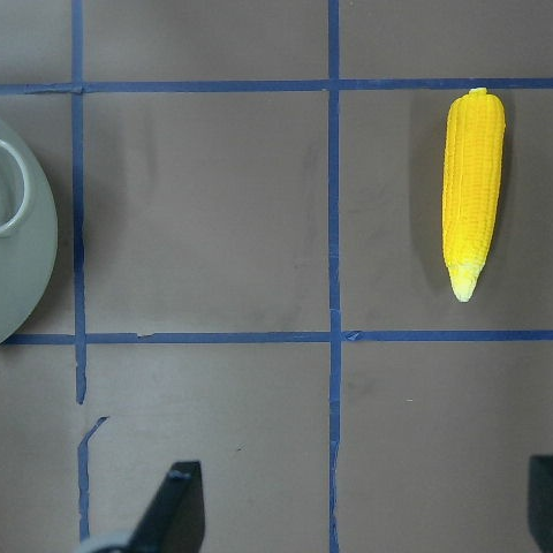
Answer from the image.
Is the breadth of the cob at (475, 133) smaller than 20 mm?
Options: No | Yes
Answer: No
